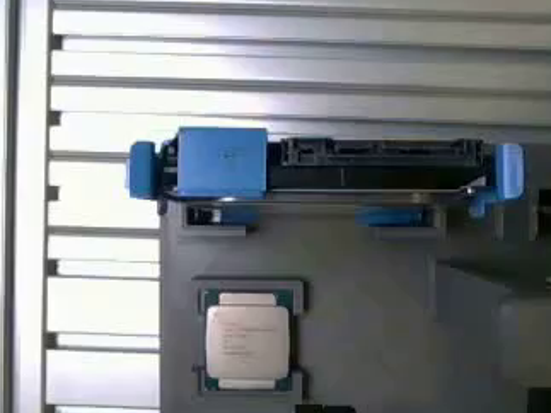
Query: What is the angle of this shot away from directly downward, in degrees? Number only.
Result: 1
